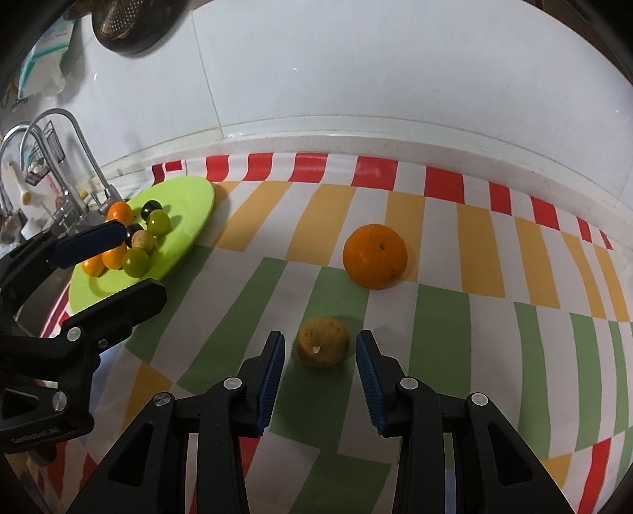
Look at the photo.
1. The small yellow-brown fruit located at (x=323, y=342) and the spot at (x=332, y=83): distance? Measure in cm. Roughly is fine. Say it as you would aloud.
twenty-four centimetres
2. Depth to the striped cloth located at (x=494, y=316), please. Measure in cm. Roughly is fine. Say it as you would aloud.
thirteen centimetres
3. Between the lime green plate located at (x=190, y=197) and the spot at (x=403, y=76), which is nearer the lens?
the spot at (x=403, y=76)
4. Estimate depth: the small yellow-brown fruit located at (x=323, y=342). Measure in cm. Roughly is fine. Say it as you would aloud.
twelve centimetres
5. If I'm looking through this camera, how far away is the spot at (x=355, y=134)? Measure in cm. Roughly is fine. Say it as you would aloud.
twenty-three centimetres
6. Given the spot at (x=303, y=373) and the spot at (x=180, y=131), return the one closer to the camera.
the spot at (x=303, y=373)
7. Say the depth of the spot at (x=162, y=116). Measure in cm. Roughly is fine. Say it as you would aloud.
twenty-six centimetres
